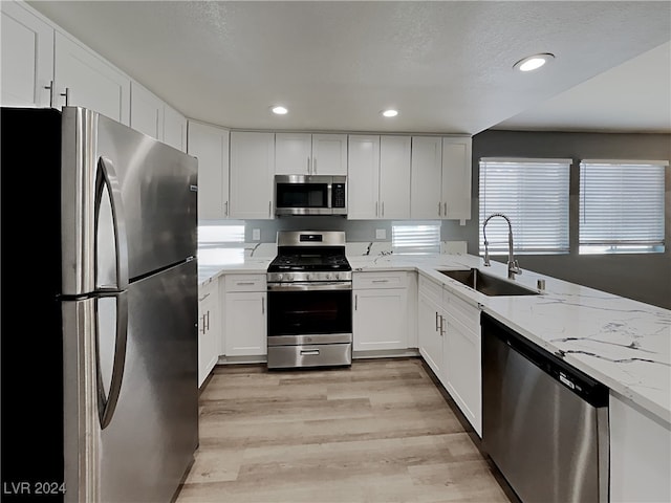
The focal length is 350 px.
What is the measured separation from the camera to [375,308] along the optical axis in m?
3.31

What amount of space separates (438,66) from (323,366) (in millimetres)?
2558

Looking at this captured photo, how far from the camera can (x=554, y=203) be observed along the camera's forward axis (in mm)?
4188

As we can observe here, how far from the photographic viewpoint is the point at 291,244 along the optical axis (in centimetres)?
378

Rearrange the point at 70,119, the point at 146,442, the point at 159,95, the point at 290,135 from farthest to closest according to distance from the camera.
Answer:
the point at 290,135 → the point at 159,95 → the point at 146,442 → the point at 70,119

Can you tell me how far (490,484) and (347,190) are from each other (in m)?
2.68

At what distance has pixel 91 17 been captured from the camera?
1579mm

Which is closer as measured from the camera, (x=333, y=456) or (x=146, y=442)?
(x=146, y=442)

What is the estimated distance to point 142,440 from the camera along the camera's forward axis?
4.24 ft

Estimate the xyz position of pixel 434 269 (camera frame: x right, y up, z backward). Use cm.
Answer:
(88, -16, -307)

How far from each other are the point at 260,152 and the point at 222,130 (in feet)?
1.36

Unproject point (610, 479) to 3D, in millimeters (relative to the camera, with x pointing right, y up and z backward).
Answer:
(861, -713, -1082)

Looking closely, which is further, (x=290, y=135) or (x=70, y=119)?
(x=290, y=135)

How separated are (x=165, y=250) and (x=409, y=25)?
59.1 inches

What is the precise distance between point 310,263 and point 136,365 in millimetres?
2104

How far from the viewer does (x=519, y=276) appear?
2545 millimetres

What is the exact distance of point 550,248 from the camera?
418cm

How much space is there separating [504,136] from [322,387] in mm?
3495

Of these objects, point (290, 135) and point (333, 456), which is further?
point (290, 135)

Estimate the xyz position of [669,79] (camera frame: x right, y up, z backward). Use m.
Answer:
(2.57, 1.33, -2.66)

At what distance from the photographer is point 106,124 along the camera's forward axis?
1040 millimetres

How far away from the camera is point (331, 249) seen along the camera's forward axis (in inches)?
151

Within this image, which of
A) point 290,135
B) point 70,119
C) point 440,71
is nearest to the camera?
point 70,119
